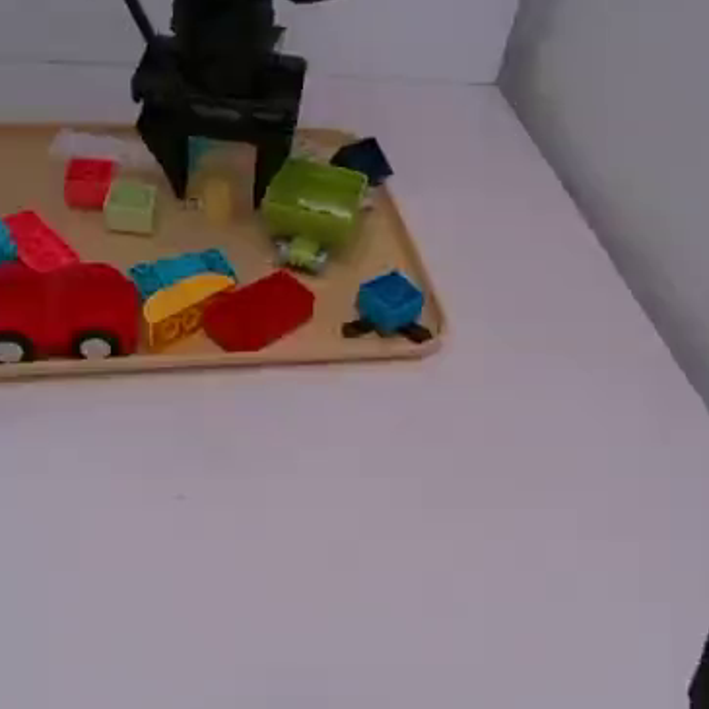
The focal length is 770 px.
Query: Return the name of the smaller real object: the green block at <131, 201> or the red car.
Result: The green block
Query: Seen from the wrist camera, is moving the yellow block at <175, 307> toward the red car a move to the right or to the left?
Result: Left
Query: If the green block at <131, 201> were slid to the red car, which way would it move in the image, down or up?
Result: Down
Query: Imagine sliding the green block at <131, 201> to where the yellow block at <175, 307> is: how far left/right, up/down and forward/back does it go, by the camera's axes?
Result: Right by 1.9 in, down by 3.3 in, back by 3.2 in
